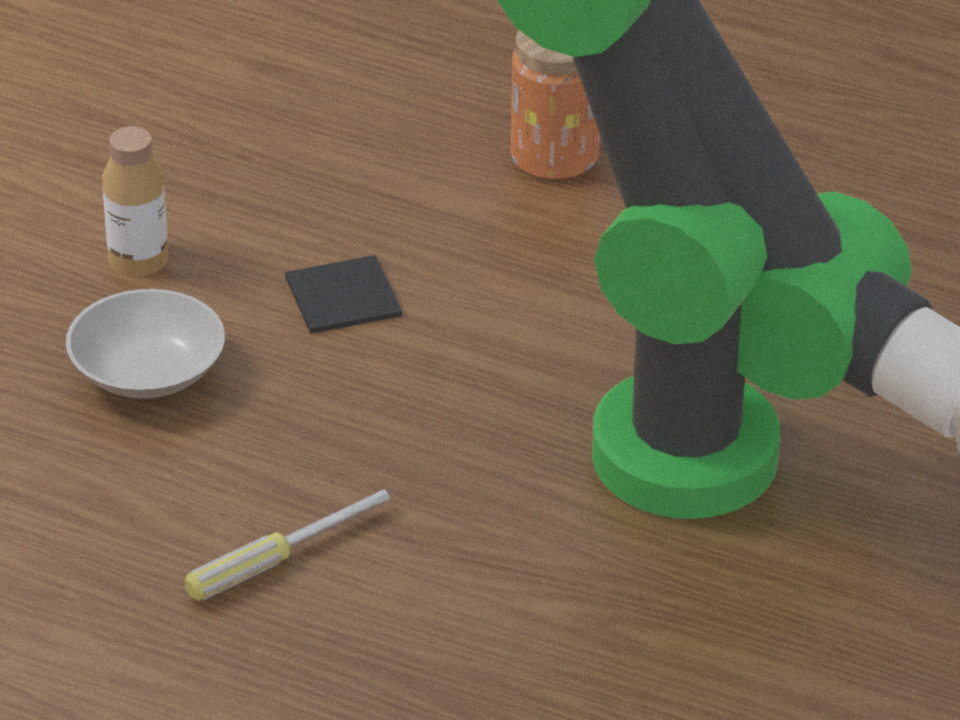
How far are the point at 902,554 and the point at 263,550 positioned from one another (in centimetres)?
42.5

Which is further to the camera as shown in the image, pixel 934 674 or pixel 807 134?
pixel 807 134

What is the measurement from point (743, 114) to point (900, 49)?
1.943ft

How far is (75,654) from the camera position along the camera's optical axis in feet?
7.833

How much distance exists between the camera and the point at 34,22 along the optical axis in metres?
2.940

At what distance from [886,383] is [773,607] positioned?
165 mm

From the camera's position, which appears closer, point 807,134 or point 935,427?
point 935,427

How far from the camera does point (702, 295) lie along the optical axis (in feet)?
7.770

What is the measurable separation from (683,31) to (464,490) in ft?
1.244

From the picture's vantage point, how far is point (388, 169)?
109.94 inches

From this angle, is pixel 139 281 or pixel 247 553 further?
pixel 139 281

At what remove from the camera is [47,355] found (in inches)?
103.17

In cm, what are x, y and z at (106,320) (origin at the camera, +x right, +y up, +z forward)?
(-26.5, 2.8, 262.2)

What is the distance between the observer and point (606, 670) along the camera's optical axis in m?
2.379

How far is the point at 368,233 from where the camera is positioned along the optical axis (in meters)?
2.732

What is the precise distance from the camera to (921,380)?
94.07 inches

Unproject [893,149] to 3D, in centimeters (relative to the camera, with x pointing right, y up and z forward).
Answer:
(31.5, 16.0, 281.6)
